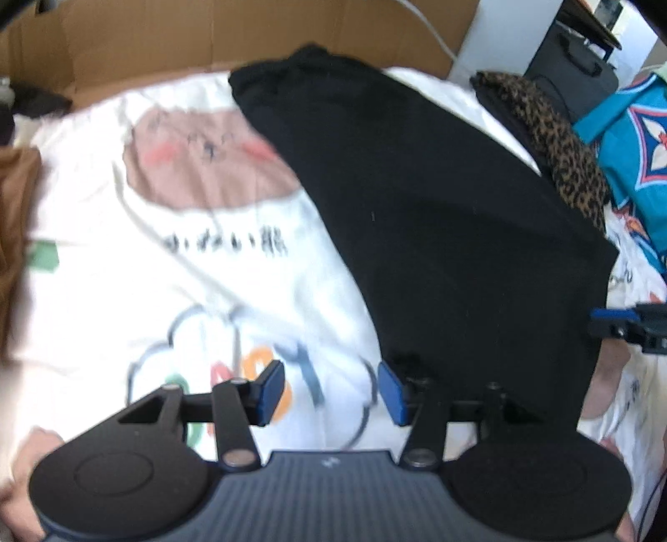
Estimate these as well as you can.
- Work out how far the white printed sheet at 146,292 is from the camera's viewpoint.
- That's 20.1 centimeters.
- Please tell me the depth of the black garment at 438,217 as seen from the camera.
- The depth is 26.4 centimeters.
- What's the spatial distance between the black garment at 438,217 and the point at 148,216?
- Just about 26.0 centimeters.
- Distance of the point at 148,216 from the lens?
- 23.0 centimeters from the camera.
- Give me the range from the camera to the point at 295,190.
- 27.3 centimeters, roughly.
